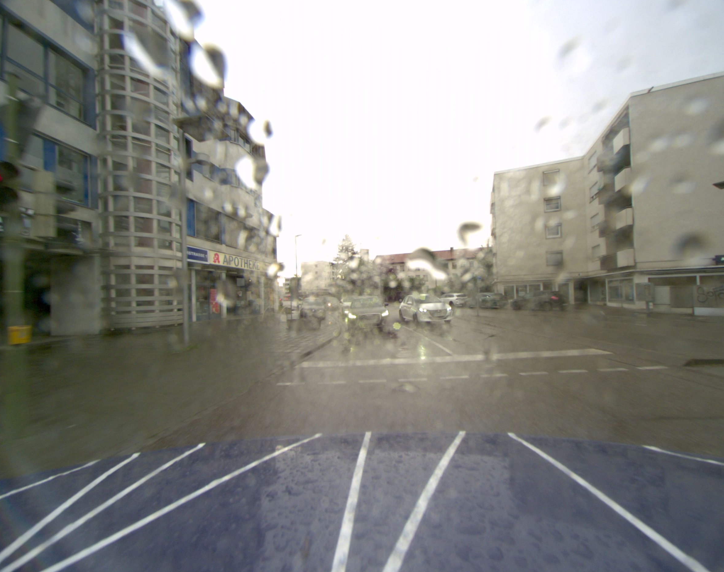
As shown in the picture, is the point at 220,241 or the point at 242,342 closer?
the point at 242,342

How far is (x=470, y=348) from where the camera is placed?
7.82 metres

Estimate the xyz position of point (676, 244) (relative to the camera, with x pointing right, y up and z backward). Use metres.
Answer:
(20.24, 2.68, -17.41)

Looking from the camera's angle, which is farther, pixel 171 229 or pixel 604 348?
pixel 171 229

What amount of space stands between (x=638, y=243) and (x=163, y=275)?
2748 centimetres

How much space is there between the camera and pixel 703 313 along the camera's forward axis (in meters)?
13.0

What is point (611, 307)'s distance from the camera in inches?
867

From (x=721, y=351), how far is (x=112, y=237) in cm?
1842

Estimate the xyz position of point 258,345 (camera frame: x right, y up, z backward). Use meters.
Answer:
(-3.34, -1.92, -9.03)

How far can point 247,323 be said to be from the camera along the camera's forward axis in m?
16.2

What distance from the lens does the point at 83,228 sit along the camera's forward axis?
10.4 metres

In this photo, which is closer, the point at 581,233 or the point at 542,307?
the point at 542,307

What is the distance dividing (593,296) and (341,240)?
178 feet

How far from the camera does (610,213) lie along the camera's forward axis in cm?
2247

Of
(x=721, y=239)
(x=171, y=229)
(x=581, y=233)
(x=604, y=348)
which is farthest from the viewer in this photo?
(x=581, y=233)

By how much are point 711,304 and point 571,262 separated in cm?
1530

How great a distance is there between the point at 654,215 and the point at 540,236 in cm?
1043

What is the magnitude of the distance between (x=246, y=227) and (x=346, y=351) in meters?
17.3

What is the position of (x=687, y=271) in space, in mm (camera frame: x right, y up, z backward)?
(20631, 902, -17076)

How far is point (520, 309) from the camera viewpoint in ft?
71.0

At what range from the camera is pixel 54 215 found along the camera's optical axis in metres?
3.54

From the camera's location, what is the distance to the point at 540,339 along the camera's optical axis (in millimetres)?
8393

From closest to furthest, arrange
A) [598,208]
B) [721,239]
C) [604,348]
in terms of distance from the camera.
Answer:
[604,348] → [721,239] → [598,208]
